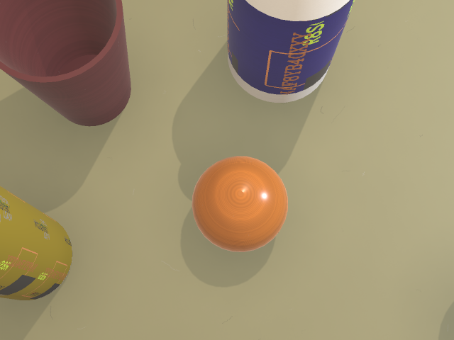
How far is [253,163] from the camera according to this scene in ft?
1.15

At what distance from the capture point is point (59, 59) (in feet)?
1.32

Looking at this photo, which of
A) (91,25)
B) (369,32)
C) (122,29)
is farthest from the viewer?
(369,32)

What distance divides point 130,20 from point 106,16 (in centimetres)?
6.6

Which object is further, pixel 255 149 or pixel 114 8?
pixel 255 149

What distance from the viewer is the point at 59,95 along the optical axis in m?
0.33

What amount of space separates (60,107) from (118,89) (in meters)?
0.04

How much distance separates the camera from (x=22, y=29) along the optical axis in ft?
1.17

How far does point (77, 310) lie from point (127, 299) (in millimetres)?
31

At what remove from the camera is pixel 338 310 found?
37.7cm

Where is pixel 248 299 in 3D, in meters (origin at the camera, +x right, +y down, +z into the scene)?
(0.013, 0.079, 0.379)

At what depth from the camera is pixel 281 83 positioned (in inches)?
14.90

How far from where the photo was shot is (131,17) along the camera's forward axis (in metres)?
0.43

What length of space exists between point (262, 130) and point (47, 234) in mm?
152

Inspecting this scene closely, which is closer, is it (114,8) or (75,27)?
(114,8)

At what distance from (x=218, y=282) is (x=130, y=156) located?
0.10 meters

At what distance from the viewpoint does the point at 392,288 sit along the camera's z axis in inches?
14.98

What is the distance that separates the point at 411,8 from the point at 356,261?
179 millimetres

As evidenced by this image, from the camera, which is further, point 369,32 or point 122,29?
point 369,32

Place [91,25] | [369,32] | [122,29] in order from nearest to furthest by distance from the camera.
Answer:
1. [122,29]
2. [91,25]
3. [369,32]

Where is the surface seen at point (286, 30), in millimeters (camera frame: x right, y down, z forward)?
(30, -70, 312)

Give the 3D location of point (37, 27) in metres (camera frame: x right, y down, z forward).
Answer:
(-0.112, -0.084, 0.367)

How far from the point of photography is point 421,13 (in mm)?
426
